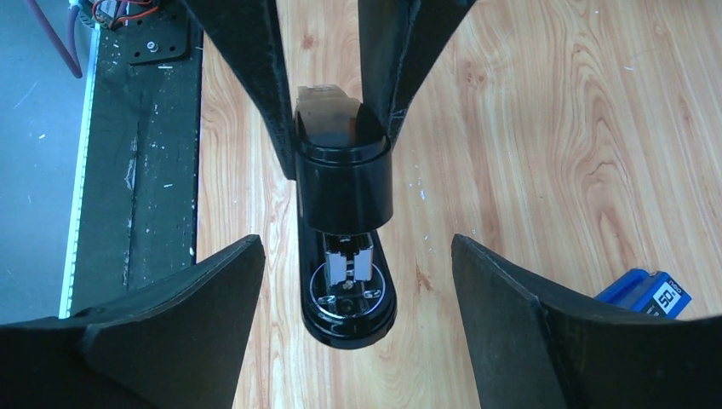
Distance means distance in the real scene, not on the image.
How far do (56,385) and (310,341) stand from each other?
26.8 centimetres

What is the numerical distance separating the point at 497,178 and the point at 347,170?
25.8 centimetres

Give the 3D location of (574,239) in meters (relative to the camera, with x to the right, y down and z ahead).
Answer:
(0.179, 0.030, 0.299)

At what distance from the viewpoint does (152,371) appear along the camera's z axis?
2.83 inches

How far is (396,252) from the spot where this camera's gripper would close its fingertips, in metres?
0.172

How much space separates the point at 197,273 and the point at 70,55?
1.481 ft

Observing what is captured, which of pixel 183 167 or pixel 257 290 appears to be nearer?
pixel 257 290

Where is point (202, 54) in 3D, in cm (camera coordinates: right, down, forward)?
(-16.7, -15.9, 39.1)

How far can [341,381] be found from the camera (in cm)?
29.6

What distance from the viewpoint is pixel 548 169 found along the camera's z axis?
315 mm

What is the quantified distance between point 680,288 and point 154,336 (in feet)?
1.058

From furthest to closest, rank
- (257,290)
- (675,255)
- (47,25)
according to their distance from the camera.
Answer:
(47,25)
(675,255)
(257,290)

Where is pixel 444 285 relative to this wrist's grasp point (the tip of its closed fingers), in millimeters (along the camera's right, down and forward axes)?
(79, 51, 155)

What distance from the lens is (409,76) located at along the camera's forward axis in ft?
0.328

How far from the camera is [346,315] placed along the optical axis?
0.420 ft

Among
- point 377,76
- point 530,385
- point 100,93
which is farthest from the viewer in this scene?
point 100,93

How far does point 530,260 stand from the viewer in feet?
0.983

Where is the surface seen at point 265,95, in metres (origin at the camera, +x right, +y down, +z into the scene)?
(-0.024, -0.028, 0.096)

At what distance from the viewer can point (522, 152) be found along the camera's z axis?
32.1 centimetres

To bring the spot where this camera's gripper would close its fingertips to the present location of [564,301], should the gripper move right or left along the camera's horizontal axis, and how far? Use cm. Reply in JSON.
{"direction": "right", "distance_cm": 5.2}

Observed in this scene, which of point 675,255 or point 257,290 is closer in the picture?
point 257,290

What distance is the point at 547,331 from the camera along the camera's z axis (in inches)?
2.94

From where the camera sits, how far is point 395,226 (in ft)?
1.051

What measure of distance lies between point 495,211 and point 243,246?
0.242 meters

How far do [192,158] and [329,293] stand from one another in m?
0.286

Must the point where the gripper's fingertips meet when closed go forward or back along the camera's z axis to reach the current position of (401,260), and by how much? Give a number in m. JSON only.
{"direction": "forward", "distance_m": 0.164}
